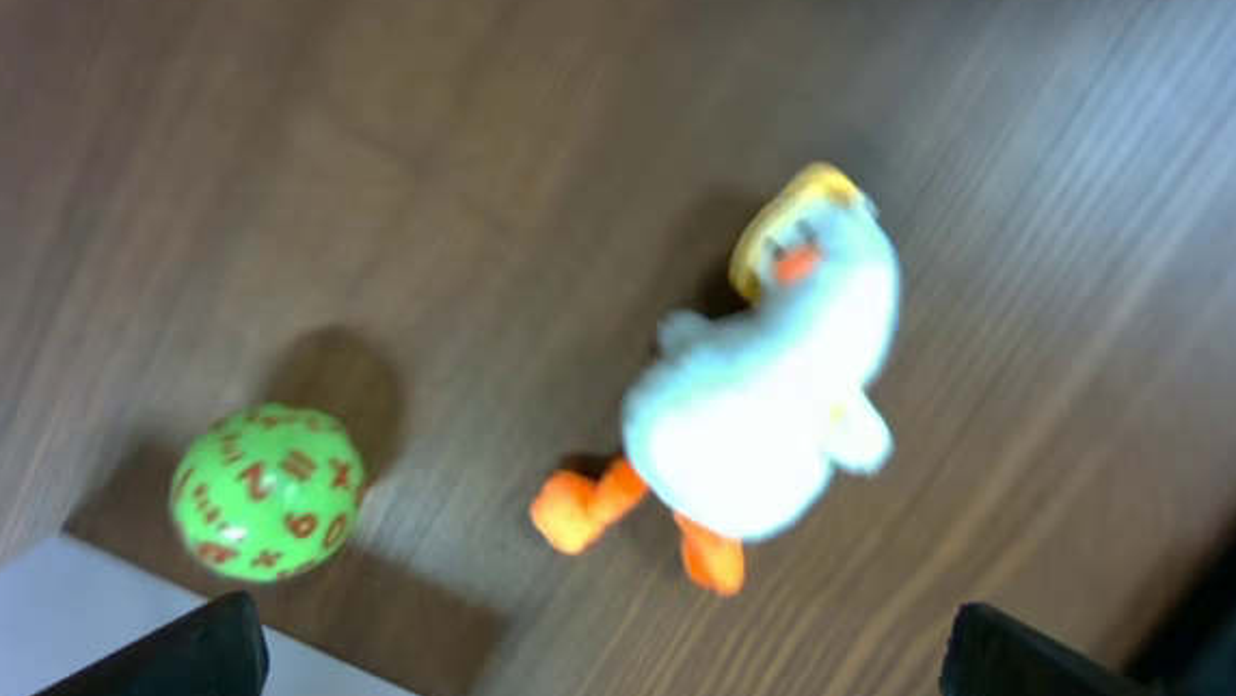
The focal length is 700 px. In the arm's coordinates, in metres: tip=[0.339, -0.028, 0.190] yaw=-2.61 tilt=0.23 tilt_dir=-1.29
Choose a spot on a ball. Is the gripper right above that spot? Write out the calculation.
Ball: pixel (269, 472)
Where the gripper would land: (590, 353)
Error right in the image ≈ -0.111 m
Error up in the image ≈ -0.031 m
Image right, in the arm's axes = (cos(yaw), sin(yaw)) = (cos(-2.61), sin(-2.61)) = (-0.862, -0.507)
Image up, in the arm's axes = (-sin(yaw), cos(yaw)) = (0.507, -0.862)
Move = error right × image right + error up × image up = -0.111 × (-0.862, -0.507) + (-0.031) × (0.507, -0.862) = (0.080, 0.083) m
Goal = tip + move = (0.339, -0.028) + (0.080, 0.083) = (0.419, 0.055) m
Length of the move = √(0.080² + 0.083²) = 0.115 m
Lined up (within 0.02 m)? 0.115 ≥ 0.02, so no
